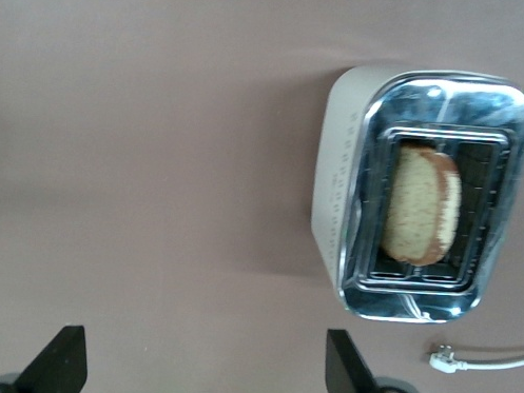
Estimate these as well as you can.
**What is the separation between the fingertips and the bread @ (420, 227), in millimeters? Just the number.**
253

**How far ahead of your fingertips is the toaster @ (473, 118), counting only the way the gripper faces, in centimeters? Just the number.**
19.3

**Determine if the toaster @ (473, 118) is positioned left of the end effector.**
no

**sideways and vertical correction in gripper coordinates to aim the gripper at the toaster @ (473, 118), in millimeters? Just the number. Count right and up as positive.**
215, 98

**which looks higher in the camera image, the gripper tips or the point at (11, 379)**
the gripper tips

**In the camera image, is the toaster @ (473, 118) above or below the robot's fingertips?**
above

